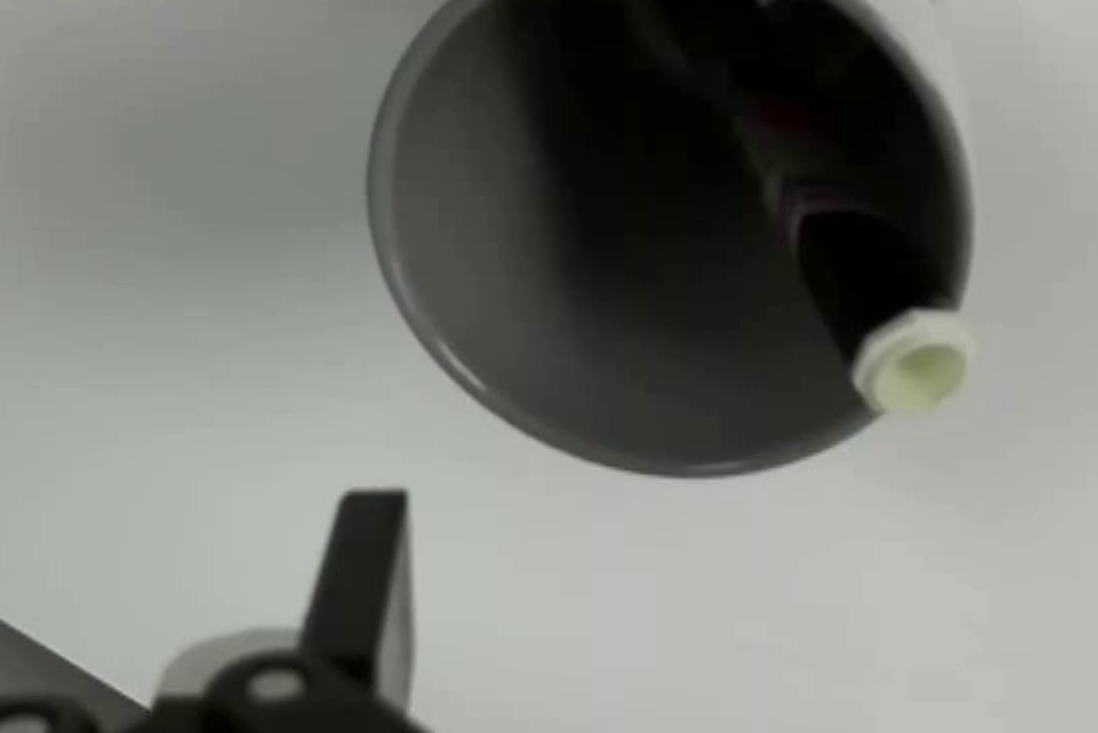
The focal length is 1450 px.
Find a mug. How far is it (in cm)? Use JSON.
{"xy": [595, 273], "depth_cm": 24.8}
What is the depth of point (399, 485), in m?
0.416
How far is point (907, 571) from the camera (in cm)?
39.1
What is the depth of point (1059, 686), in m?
0.402
